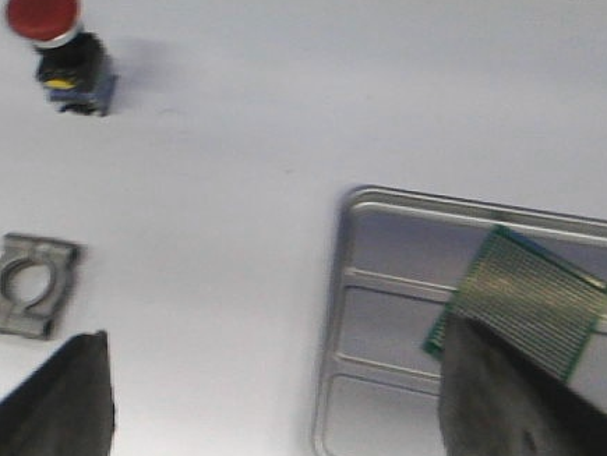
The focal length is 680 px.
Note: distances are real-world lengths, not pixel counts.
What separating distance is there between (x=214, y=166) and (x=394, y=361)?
0.467 feet

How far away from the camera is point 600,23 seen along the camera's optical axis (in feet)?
1.344

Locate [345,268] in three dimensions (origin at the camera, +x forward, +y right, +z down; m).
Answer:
(0.344, 0.021, 0.020)

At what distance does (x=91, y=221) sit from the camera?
363 millimetres

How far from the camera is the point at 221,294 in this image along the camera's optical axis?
1.129ft

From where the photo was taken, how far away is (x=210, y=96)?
397 millimetres

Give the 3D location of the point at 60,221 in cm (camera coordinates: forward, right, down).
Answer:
(36.4, -13.1, -0.4)

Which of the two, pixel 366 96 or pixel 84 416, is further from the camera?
pixel 366 96

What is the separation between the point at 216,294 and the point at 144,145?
101mm

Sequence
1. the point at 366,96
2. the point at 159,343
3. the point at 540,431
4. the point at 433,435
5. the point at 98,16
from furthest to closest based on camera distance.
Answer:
the point at 98,16, the point at 366,96, the point at 159,343, the point at 433,435, the point at 540,431

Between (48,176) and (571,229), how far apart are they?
0.279 meters

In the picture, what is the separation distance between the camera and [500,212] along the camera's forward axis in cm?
35.1

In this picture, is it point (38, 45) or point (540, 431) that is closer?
point (540, 431)

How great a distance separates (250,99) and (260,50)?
37 millimetres

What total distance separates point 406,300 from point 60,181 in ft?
0.651

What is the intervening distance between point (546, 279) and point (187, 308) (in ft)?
0.576

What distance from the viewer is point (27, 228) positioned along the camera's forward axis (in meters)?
0.362

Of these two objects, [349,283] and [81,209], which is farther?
[81,209]

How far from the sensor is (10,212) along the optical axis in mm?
367

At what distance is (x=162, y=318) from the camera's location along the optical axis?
13.36 inches

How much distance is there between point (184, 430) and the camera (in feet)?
1.038

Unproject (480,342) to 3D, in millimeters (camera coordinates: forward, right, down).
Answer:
(105, 26, 17)

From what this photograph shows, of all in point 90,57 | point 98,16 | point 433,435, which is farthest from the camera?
point 98,16
